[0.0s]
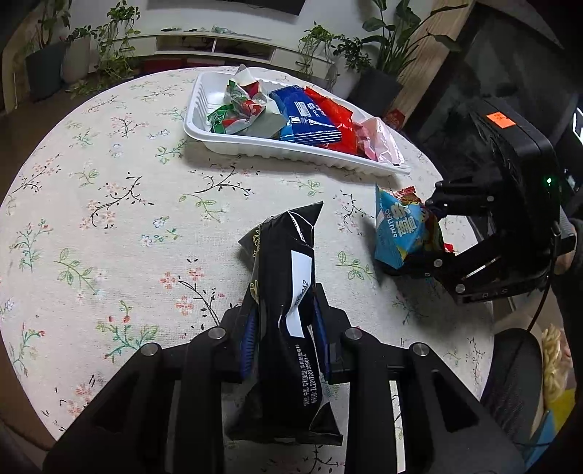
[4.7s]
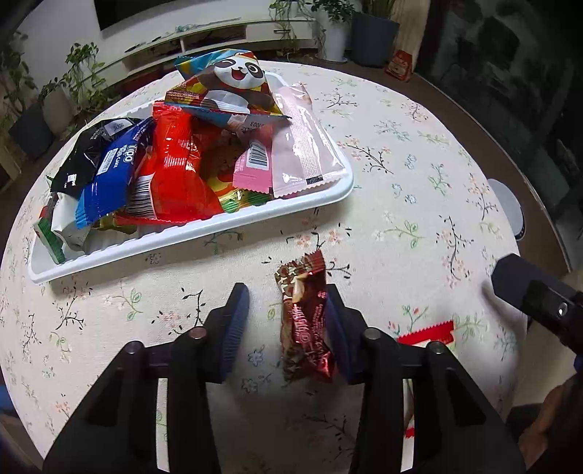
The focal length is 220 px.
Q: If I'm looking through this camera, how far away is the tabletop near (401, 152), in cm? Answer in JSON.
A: {"answer_cm": 16.8}
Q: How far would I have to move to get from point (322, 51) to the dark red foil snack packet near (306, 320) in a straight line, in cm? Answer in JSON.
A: {"answer_cm": 233.0}
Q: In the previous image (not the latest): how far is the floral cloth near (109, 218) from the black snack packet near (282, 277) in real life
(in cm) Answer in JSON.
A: {"answer_cm": 12.8}
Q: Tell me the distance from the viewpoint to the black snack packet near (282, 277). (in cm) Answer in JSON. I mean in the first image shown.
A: {"answer_cm": 9.8}
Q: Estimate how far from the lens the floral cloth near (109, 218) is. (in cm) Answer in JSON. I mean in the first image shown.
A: {"answer_cm": 12.3}
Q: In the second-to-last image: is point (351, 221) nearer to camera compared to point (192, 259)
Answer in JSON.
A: {"answer": false}
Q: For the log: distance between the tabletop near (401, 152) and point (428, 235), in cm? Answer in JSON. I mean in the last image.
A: {"answer_cm": 8.3}
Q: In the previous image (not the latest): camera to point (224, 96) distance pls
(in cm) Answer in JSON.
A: {"answer_cm": 28.0}
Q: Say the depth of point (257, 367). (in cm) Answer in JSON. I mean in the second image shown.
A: {"answer_cm": 9.9}
